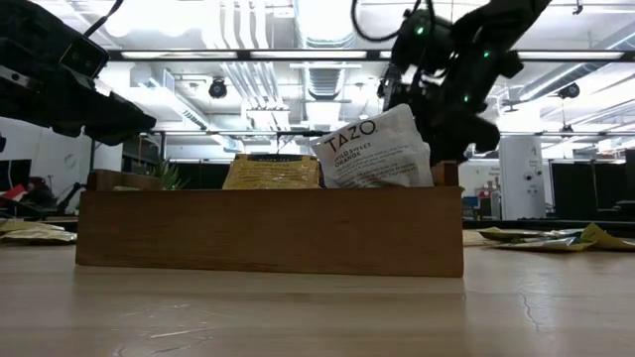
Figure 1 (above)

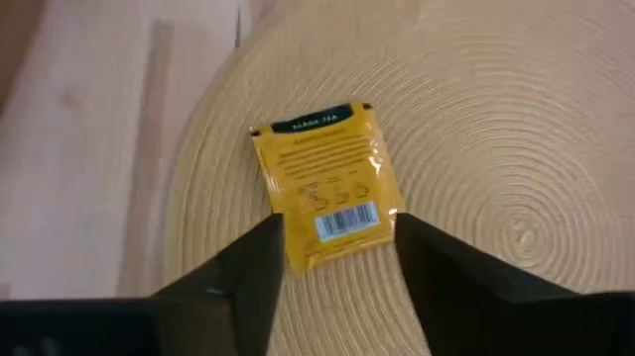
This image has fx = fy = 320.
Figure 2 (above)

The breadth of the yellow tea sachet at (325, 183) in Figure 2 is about 6.6 centimeters.
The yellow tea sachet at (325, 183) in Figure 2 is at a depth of 16.2 centimeters.
